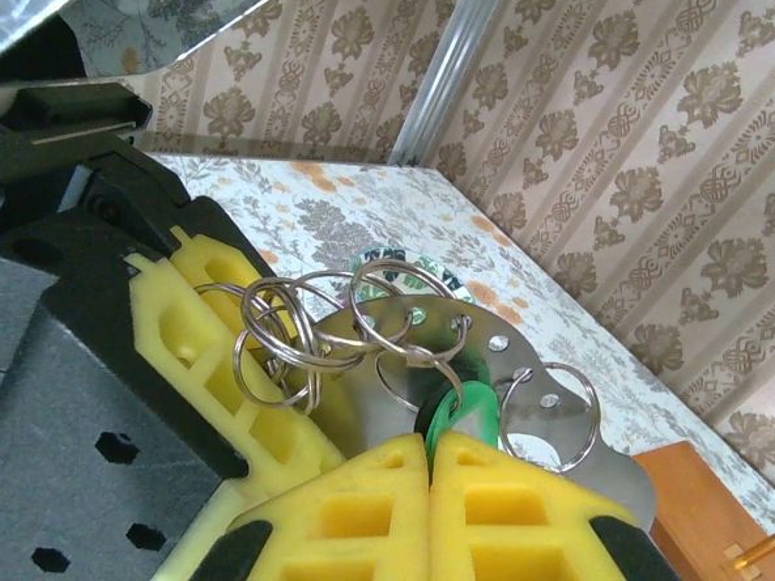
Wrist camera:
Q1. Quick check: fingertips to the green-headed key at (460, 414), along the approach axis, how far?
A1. 0.01 m

